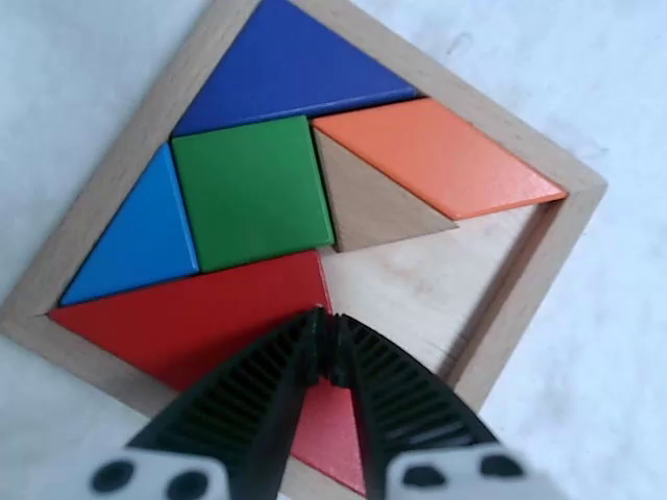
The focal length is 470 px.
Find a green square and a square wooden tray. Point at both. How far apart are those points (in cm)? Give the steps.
Green square: pixel (251, 182), depth ~ 13.4 cm
Square wooden tray: pixel (456, 294), depth ~ 14.9 cm
Difference across the image ~ 7.1 cm
Depth difference = 14.9 - 13.4 = 1.5 cm
Distance = sqrt(difference across the image**2 + depth difference**2) = sqrt(7.1**2 + 1.5**2) = 7.3 cm
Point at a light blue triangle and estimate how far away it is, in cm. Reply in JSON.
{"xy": [144, 249], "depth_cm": 13.1}
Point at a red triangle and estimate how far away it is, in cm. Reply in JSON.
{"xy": [174, 328], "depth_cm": 13.2}
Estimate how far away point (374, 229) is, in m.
0.140
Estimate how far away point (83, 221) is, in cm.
13.3
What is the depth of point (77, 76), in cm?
14.0
